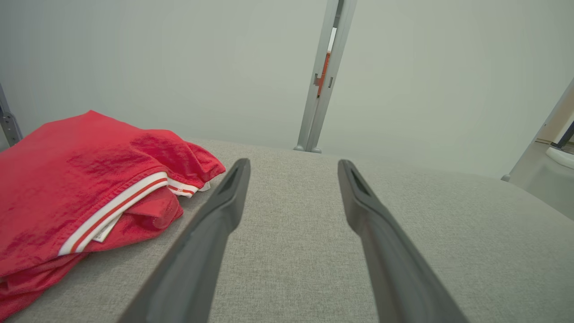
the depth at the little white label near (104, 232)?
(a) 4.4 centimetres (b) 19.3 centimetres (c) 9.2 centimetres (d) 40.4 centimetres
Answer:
b
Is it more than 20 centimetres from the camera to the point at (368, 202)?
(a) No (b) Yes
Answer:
a
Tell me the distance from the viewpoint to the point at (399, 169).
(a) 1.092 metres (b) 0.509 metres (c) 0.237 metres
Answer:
b
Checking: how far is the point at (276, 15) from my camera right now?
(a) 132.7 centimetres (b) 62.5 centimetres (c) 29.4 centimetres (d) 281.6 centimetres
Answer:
b
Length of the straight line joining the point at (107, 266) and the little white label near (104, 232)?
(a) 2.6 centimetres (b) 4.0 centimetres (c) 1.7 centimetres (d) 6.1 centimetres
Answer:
b
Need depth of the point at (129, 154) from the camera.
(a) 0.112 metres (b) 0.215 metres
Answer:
b
